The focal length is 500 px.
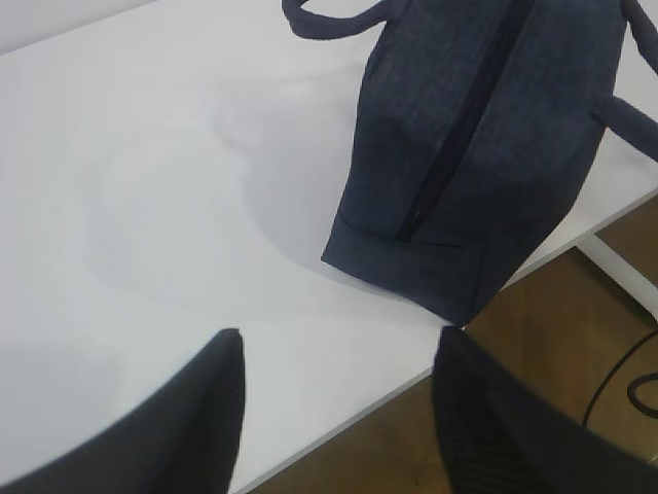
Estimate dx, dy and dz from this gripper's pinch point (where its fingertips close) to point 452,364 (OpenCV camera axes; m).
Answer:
(0.022, -0.009, -0.019)

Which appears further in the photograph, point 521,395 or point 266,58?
point 266,58

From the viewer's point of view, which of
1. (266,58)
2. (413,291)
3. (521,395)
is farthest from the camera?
(266,58)

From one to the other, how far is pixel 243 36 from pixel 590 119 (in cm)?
39.7

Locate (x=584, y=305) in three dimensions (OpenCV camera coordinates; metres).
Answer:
(0.510, 0.150, 1.020)

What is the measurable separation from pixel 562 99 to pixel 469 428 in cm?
16.5

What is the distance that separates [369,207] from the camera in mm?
252

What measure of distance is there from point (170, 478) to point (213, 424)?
0.02 meters

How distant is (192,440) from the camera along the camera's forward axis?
0.265ft

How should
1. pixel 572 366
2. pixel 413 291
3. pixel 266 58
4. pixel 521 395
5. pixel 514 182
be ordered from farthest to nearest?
1. pixel 572 366
2. pixel 266 58
3. pixel 413 291
4. pixel 514 182
5. pixel 521 395

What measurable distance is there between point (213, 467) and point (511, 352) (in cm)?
97.5

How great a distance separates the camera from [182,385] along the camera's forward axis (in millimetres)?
90

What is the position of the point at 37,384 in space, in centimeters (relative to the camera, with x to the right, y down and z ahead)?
(-17.7, 9.4, 31.0)

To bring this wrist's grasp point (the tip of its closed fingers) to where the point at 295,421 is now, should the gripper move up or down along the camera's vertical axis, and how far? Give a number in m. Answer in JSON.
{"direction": "down", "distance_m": 0.072}

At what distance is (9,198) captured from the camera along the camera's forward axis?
0.41 metres

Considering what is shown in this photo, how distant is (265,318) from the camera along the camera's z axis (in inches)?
12.74

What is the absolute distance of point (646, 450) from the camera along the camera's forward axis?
0.86 m

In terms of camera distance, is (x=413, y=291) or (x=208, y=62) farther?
(x=208, y=62)

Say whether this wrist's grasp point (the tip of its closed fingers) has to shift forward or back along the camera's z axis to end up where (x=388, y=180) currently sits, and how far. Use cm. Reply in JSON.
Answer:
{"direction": "forward", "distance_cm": 11.5}

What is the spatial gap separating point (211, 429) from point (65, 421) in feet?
0.83

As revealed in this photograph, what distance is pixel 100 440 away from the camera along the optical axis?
2.90 inches

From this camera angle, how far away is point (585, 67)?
215 millimetres

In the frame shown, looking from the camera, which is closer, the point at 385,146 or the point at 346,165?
the point at 385,146

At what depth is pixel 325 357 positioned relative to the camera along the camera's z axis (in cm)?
30.5

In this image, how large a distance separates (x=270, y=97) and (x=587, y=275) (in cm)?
86.4

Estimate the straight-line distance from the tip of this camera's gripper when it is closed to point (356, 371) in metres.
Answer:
0.19

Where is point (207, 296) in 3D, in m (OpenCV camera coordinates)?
(-0.081, 0.044, 0.337)
